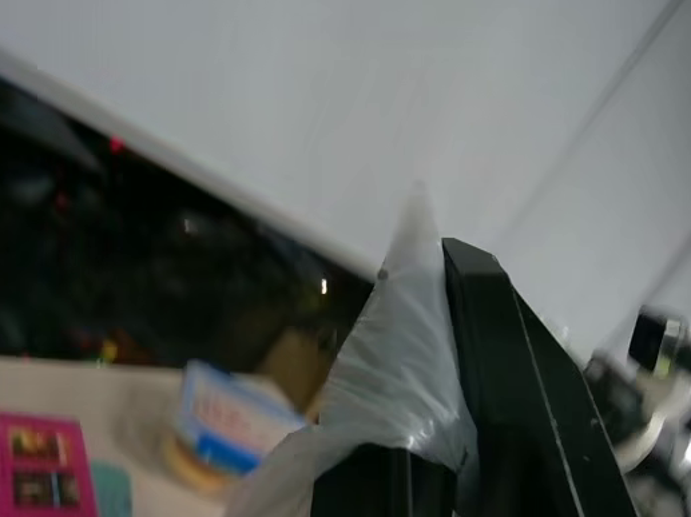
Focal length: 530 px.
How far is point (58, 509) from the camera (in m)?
0.362
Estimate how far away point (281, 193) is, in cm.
83.3
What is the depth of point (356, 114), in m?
0.829
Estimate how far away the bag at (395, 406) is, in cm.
6.6
